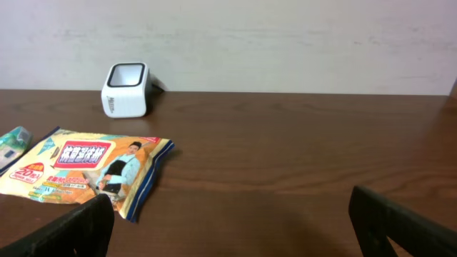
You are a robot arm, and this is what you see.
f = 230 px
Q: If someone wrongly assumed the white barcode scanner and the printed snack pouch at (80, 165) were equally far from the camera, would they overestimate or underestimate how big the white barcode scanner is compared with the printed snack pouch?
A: underestimate
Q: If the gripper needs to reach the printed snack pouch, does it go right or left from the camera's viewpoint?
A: left
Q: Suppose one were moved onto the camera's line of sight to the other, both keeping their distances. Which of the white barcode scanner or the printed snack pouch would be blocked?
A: the white barcode scanner
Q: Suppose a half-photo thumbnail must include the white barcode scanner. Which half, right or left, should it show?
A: left
